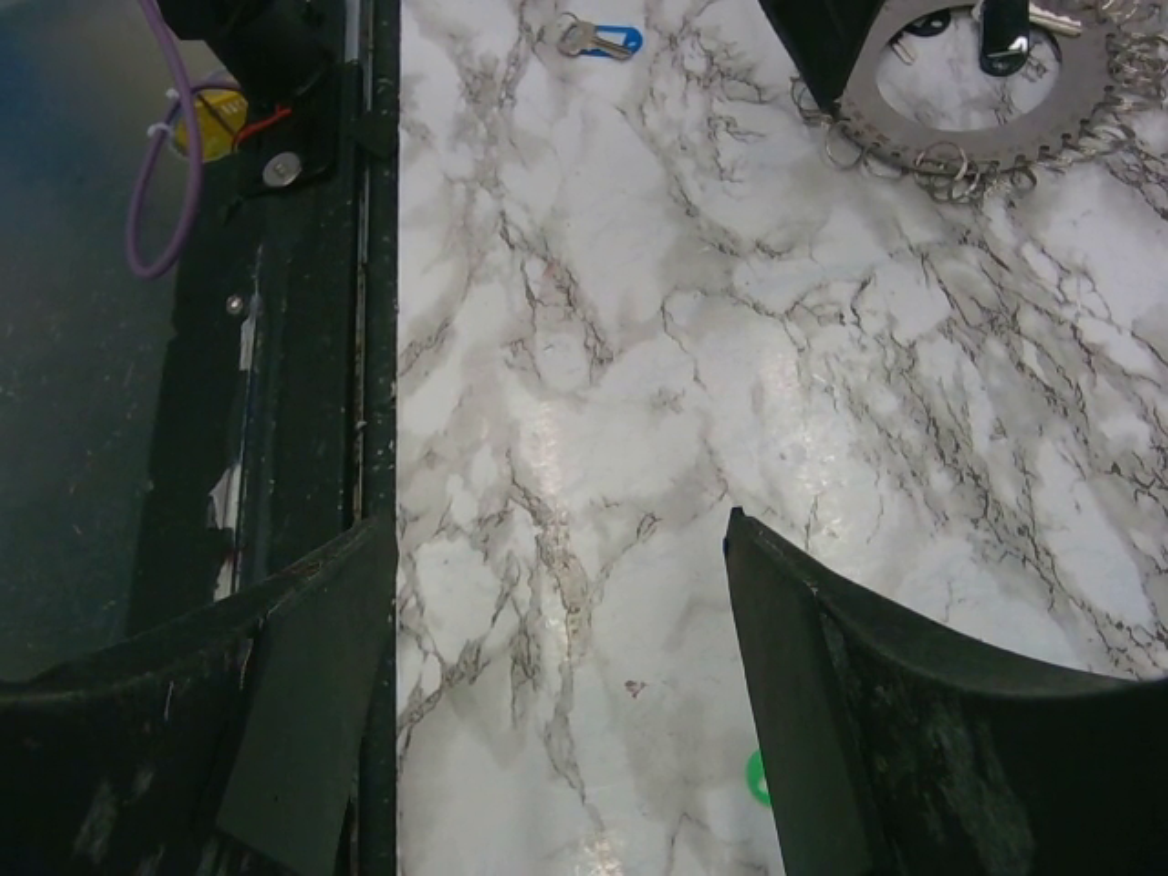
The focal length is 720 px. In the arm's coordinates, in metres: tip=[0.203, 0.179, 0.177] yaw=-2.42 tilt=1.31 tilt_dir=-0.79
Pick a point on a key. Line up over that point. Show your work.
Key: at (577, 37)
Spot straight below the gripper: (669, 651)
Gap right in the image ≈ -0.036 m
Gap up in the image ≈ 0.379 m
Image right, in the arm's axes = (cos(yaw), sin(yaw)) = (cos(-2.42), sin(-2.42)) = (-0.751, -0.661)
Image up, in the arm's axes = (-sin(yaw), cos(yaw)) = (0.661, -0.751)
Move = gap right * image right + gap up * image up = -0.036 * (-0.751, -0.661) + 0.379 * (0.661, -0.751) = (0.278, -0.261) m
New position = tip + move = (0.203, 0.179) + (0.278, -0.261) = (0.481, -0.082) m
Length of the move = sqrt(0.278^2 + (-0.261)^2) = 0.381 m
Lined up to begin with (within 0.02 m)? 0.381 >= 0.02, so no
